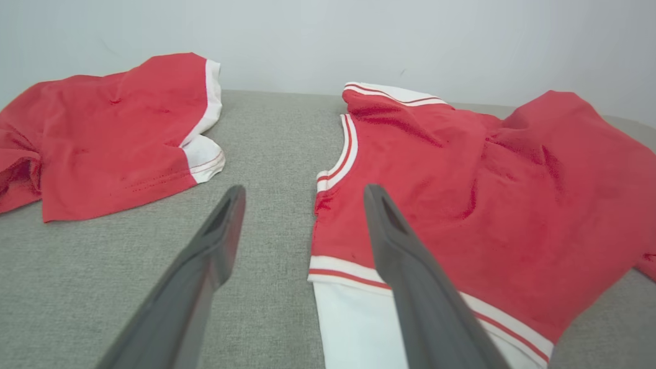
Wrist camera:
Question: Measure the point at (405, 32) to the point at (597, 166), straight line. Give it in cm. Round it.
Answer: 42 cm

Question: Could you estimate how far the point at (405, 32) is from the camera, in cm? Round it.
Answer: 59 cm

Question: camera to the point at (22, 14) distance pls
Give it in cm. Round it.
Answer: 45 cm

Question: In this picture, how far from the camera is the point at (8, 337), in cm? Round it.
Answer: 15 cm

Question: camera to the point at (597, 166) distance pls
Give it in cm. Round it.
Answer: 30 cm

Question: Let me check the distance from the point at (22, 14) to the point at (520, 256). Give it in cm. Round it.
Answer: 79 cm

